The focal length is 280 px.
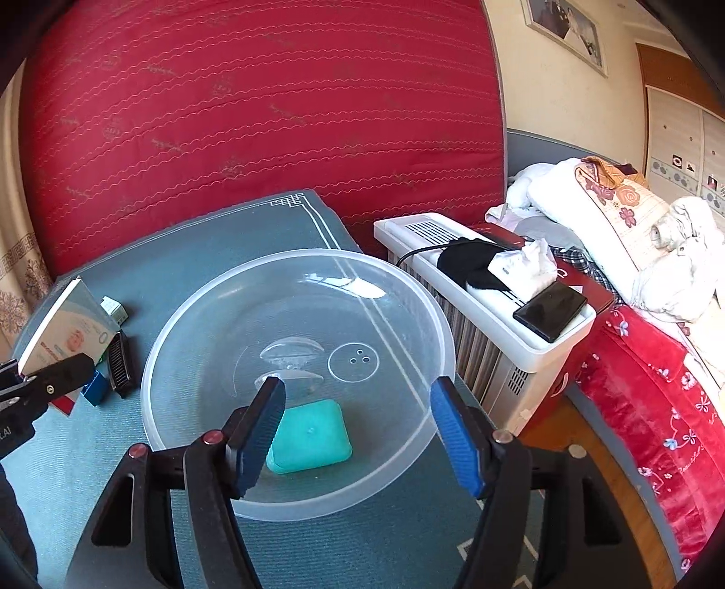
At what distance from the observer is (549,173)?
0.749 meters

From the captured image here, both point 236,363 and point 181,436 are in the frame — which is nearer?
point 181,436

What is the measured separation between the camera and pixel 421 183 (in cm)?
77.4

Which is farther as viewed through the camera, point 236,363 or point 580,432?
point 580,432

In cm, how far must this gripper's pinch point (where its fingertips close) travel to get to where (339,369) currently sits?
6.8

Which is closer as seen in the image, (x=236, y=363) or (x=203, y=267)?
(x=236, y=363)

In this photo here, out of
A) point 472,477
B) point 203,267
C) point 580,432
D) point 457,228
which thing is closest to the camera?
point 472,477

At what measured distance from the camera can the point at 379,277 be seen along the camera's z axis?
233 mm

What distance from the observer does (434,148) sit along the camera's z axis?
2.393 feet

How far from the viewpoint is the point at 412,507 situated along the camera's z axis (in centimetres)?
12.4

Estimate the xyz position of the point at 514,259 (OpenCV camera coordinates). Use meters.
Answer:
(0.244, -0.079, 0.379)

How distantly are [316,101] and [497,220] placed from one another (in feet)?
2.356

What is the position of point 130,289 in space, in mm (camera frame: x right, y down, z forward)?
(-349, -32, 325)

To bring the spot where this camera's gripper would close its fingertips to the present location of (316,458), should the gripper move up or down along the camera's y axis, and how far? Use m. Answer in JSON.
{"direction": "down", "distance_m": 0.043}

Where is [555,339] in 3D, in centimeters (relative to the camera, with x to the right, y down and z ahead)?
(27.5, 4.0, 31.4)

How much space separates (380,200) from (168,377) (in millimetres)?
719

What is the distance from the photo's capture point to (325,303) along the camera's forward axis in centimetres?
25.1

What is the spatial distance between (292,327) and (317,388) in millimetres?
67

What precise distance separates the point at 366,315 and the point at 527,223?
85.3cm

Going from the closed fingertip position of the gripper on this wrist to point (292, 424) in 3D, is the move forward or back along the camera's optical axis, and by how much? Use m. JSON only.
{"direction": "forward", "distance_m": 0.020}

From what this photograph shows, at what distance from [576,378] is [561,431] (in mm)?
198

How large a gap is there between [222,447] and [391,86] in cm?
86.0

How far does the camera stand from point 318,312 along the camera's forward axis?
0.244m

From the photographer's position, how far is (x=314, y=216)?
0.433 metres

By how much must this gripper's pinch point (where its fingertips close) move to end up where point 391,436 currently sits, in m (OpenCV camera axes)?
(0.020, 0.039, 0.026)

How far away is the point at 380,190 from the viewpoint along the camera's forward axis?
29.22 inches

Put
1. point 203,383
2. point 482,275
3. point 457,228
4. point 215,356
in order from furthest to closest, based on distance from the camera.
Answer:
point 457,228, point 482,275, point 215,356, point 203,383
